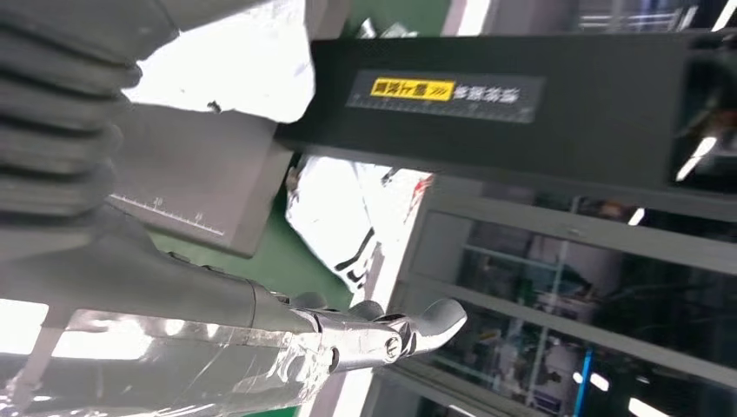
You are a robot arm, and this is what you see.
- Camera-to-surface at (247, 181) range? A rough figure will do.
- Roughly 45 centimeters.
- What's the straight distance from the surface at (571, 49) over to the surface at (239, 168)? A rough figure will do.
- My estimate is 37 centimeters.
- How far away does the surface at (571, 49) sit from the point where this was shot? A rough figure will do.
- Around 35 centimeters.
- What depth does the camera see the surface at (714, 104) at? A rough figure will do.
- Somewhere near 28 centimeters.
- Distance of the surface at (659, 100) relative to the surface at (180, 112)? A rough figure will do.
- 42 centimeters
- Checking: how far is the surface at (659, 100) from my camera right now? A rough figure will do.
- Looks like 30 centimeters.
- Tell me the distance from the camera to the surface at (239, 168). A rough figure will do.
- 44 centimeters from the camera.
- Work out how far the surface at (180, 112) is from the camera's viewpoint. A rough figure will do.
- 36 centimeters from the camera.
